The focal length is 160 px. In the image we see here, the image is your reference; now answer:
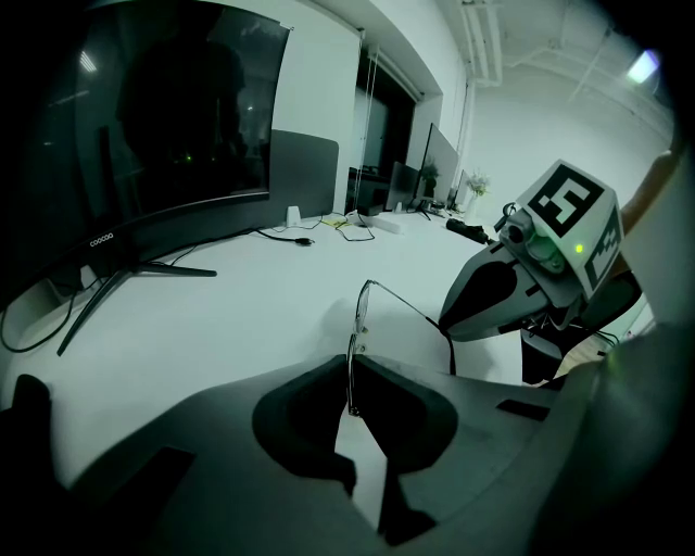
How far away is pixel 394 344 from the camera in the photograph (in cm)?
18.6

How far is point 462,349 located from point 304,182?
0.53m

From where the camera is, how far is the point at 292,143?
0.34 m

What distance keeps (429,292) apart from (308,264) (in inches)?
9.10

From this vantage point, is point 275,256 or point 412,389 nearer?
point 412,389

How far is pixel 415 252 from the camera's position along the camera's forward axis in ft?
1.38

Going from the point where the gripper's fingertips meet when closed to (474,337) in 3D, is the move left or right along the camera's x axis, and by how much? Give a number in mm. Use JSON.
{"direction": "right", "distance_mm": 119}

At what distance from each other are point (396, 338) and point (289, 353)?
0.13 meters

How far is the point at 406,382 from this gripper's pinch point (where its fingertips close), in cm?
4.6

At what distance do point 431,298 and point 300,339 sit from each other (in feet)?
0.73

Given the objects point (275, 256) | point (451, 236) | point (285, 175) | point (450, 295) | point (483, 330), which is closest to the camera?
point (483, 330)

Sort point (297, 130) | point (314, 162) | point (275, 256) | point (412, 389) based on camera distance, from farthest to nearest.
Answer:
point (297, 130)
point (314, 162)
point (275, 256)
point (412, 389)

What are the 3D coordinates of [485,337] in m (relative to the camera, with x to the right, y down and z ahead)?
(0.140, 0.062, 0.133)

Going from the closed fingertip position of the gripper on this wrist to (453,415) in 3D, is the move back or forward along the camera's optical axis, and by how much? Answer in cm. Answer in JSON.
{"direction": "back", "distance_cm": 7.0}

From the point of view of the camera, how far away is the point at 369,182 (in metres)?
1.16

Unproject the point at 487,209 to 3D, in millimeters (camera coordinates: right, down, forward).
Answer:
(1866, -920, 1730)

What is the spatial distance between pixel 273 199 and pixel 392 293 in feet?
1.25

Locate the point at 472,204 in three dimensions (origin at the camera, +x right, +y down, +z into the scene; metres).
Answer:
(0.872, -0.509, 0.935)

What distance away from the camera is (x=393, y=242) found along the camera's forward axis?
1.504ft

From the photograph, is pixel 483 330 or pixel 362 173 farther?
pixel 362 173

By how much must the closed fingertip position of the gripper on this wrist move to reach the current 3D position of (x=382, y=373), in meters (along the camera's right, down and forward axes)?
(0.011, 0.000, -0.028)

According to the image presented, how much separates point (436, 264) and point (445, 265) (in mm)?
30

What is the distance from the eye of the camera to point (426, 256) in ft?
1.34

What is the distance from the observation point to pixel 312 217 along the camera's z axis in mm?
519

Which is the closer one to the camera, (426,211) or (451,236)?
(451,236)

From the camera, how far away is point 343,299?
0.791 ft

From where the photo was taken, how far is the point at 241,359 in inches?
5.59
